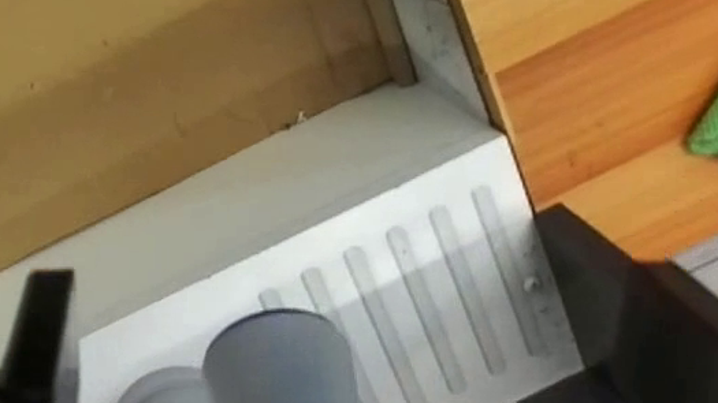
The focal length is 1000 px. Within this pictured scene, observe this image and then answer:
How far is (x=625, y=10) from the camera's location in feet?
1.275

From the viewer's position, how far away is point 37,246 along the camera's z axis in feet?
1.472

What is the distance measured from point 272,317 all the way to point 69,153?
12.6 centimetres

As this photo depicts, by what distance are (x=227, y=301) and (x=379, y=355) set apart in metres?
0.069

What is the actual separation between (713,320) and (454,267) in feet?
0.851

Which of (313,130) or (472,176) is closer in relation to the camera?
(472,176)

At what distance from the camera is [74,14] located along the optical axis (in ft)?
1.345

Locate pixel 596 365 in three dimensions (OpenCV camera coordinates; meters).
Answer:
(0.093, 0.066, 0.427)

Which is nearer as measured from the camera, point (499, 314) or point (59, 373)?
point (59, 373)

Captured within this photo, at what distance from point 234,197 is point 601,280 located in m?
0.151

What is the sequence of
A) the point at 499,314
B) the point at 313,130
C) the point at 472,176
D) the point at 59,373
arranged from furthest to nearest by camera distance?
the point at 313,130
the point at 499,314
the point at 472,176
the point at 59,373

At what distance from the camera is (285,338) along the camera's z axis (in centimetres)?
37.9

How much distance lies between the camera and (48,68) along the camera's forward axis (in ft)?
1.363

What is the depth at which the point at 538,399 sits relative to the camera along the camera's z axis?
1.425ft

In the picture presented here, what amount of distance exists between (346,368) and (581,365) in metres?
0.112

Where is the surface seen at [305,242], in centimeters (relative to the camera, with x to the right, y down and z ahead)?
(-2.1, 1.6, 38.4)

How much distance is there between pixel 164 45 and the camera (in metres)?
0.431

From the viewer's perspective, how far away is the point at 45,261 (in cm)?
44.1

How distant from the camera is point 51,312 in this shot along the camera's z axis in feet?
0.432

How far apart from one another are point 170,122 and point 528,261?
16.5 cm

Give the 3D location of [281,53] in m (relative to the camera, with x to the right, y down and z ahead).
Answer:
(-0.036, -0.067, 0.453)

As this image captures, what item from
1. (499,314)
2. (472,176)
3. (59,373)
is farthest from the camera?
(499,314)
